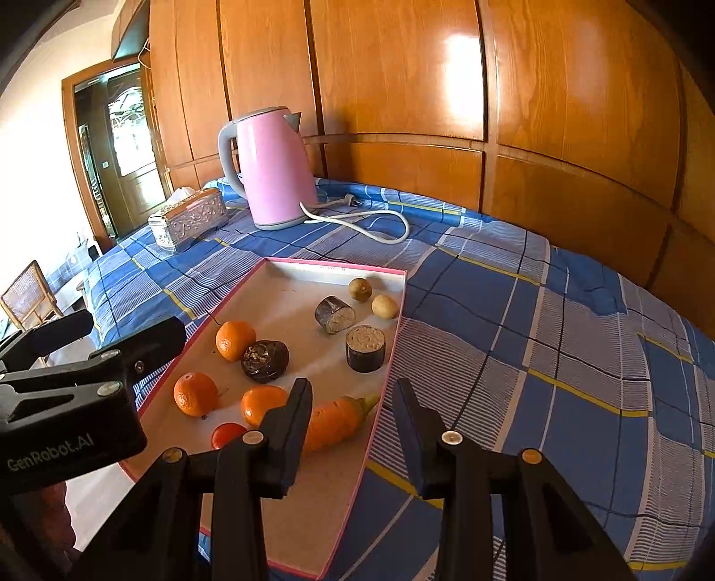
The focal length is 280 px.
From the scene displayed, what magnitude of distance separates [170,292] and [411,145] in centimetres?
51.2

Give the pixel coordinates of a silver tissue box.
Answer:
[188, 219]

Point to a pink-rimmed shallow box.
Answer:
(380, 379)

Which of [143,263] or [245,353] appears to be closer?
[245,353]

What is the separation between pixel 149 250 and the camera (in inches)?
22.09

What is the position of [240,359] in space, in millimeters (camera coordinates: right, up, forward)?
(-103, -45, 238)

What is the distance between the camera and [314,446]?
170mm

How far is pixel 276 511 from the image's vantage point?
145 millimetres

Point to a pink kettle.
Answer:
[273,170]

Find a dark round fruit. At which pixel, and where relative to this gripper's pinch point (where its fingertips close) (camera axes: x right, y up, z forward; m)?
(265, 361), offset (-0.074, -0.006, 0.093)

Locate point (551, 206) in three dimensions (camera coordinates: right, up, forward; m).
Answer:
(0.350, 0.184, 0.362)

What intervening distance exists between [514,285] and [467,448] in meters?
0.320

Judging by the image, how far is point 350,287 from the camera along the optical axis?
11.88 inches

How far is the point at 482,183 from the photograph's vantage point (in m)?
0.427

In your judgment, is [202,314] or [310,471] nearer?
[310,471]

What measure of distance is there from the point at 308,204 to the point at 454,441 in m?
0.511

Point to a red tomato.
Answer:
(226, 435)

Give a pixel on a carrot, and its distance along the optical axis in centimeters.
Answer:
(335, 423), 17.3 centimeters

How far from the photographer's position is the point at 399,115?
1.407 ft

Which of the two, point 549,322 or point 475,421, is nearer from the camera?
point 475,421

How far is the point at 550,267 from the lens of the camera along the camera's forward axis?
322 mm

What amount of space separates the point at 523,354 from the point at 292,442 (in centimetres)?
25.3

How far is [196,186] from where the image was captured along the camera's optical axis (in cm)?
100.5
